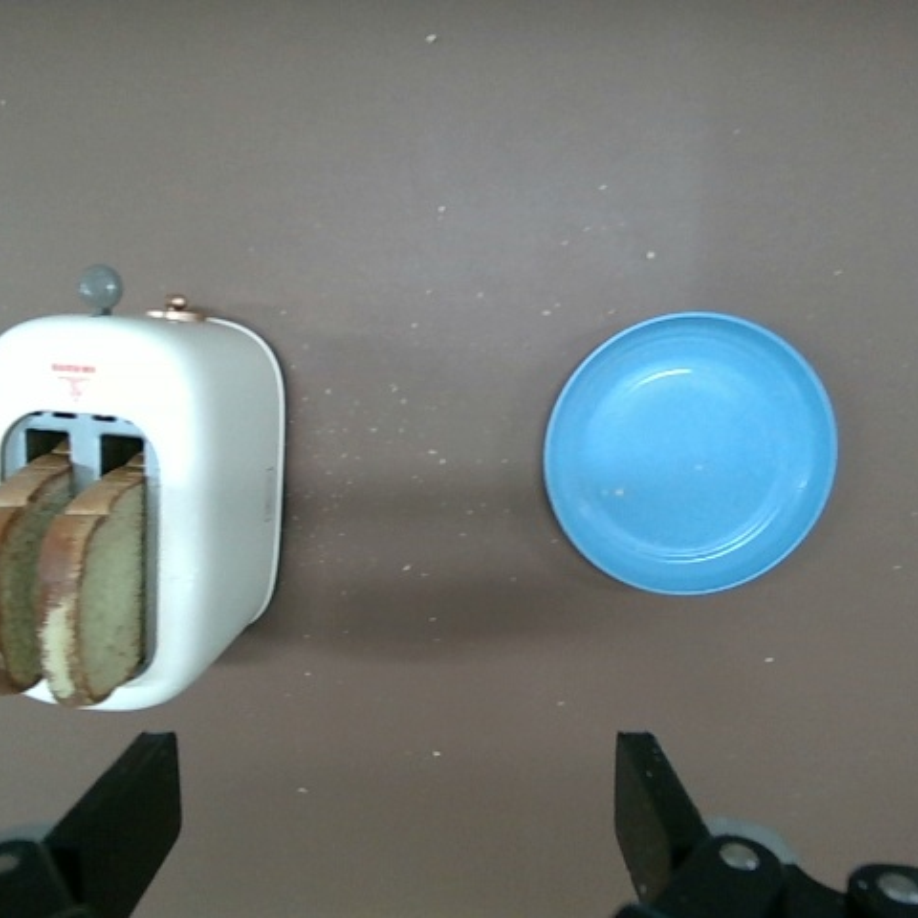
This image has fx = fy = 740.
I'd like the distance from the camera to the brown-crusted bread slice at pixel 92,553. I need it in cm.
Estimated at 34.1 centimetres.
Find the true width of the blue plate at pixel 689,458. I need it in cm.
19.8 centimetres wide.
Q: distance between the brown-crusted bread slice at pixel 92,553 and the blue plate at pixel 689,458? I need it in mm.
Somewhere around 388 millimetres.
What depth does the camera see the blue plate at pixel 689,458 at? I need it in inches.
Close to 20.8 inches.
